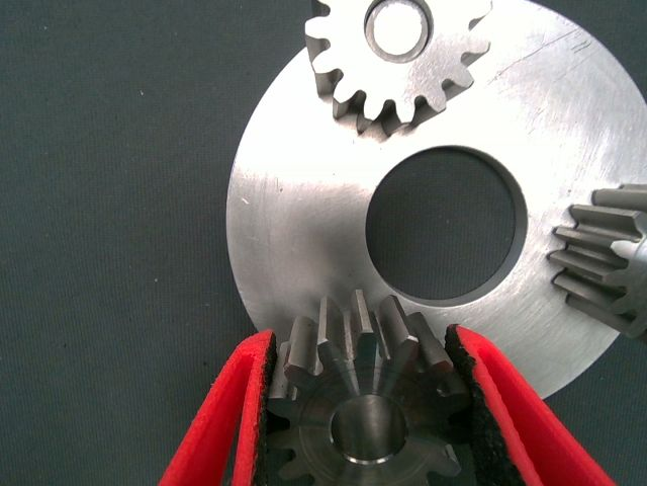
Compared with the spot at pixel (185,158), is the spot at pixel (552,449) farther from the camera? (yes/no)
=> no
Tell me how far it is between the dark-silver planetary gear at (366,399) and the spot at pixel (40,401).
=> It comes to 0.126 meters.
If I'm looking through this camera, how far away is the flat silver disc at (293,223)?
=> 0.120 meters from the camera.
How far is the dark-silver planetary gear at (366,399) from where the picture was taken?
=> The camera is 0.079 meters from the dark-silver planetary gear at (366,399).
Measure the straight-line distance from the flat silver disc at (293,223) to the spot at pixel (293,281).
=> Straight line: 0.019 meters.
